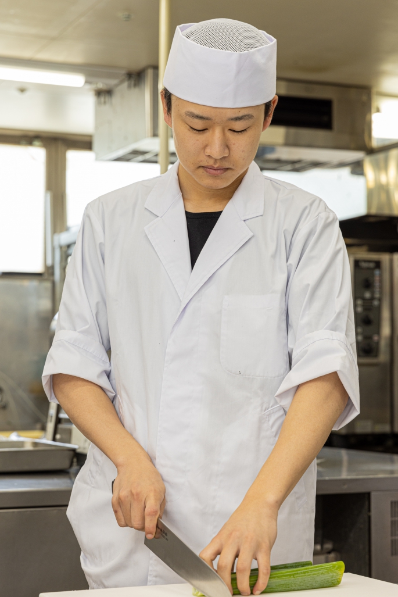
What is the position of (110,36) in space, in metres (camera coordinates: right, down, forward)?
(-0.40, -1.19, 3.32)

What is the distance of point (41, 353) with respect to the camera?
15.8ft

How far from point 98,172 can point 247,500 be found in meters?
4.74

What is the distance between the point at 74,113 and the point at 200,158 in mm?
3856

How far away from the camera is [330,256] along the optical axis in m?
1.13

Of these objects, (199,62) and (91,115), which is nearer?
(199,62)

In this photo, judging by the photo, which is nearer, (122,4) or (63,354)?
(63,354)

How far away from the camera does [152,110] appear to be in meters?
3.55

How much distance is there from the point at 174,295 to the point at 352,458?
1267 millimetres

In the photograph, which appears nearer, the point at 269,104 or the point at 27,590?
the point at 269,104

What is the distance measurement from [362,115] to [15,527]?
3109 mm

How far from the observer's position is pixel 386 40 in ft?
11.0

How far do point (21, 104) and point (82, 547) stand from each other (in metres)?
3.81

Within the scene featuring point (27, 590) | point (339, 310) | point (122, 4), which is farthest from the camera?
point (122, 4)

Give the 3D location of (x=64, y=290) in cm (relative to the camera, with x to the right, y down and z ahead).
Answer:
(-23, -1, 125)

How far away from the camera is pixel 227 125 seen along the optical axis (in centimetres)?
112

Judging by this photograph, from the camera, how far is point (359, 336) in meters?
4.07

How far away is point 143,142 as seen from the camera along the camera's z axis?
3.63m

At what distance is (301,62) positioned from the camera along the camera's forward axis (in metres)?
3.65

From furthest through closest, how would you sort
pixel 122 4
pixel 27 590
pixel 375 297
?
pixel 375 297 > pixel 122 4 > pixel 27 590

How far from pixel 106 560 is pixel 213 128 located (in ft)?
2.31

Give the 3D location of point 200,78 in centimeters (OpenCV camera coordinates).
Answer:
(0, -34, 113)

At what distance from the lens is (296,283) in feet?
3.71
